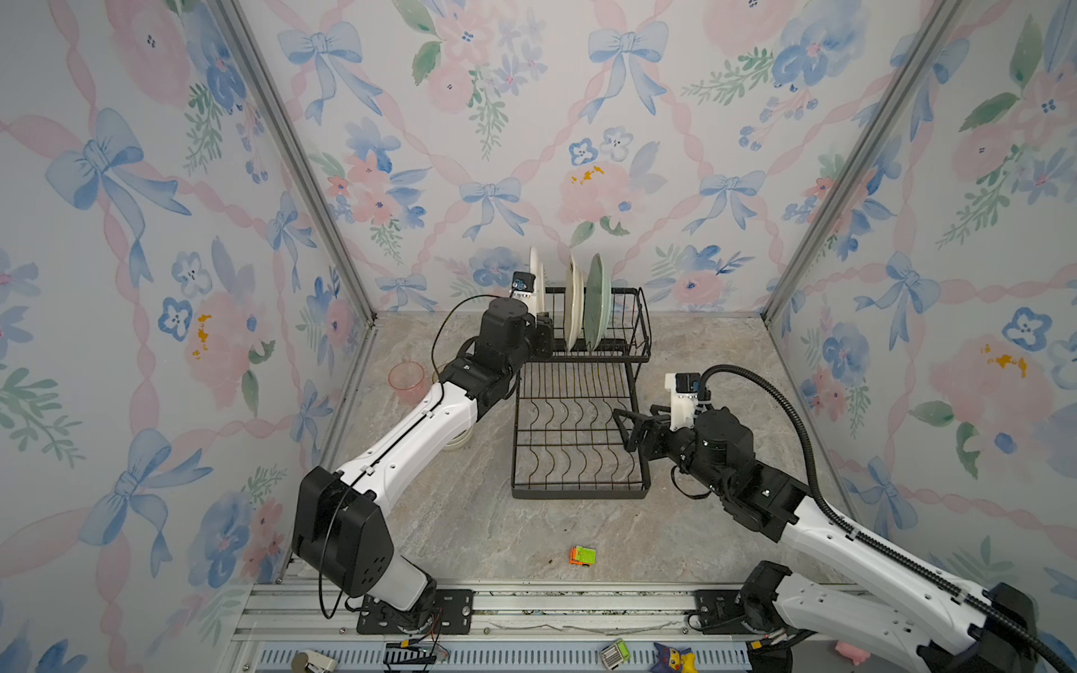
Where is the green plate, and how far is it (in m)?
(597, 326), 0.764 m
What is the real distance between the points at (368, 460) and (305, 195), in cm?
75.1
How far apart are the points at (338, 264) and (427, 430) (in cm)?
76.9
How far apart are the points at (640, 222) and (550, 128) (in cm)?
31.8
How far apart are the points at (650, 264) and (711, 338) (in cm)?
27.3
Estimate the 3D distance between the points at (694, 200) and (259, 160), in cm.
92.4
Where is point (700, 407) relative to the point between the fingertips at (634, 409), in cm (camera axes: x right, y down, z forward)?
7.6, -1.7, -11.4
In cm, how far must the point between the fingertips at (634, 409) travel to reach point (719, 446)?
21.7
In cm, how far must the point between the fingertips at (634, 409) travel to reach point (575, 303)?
21.7
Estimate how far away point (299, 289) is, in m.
0.927
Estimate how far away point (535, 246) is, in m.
1.095
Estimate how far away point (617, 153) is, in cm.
91.7
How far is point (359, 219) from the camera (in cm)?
102.7
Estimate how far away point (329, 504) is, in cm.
42.8
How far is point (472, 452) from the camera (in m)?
0.956
